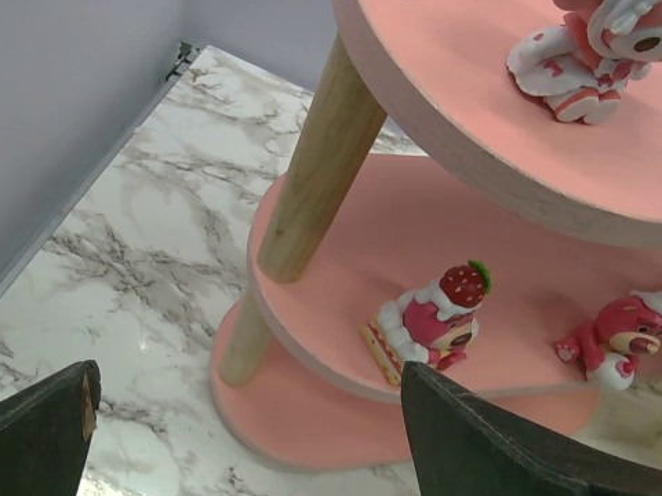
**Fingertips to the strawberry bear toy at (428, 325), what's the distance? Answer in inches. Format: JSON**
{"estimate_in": 6}

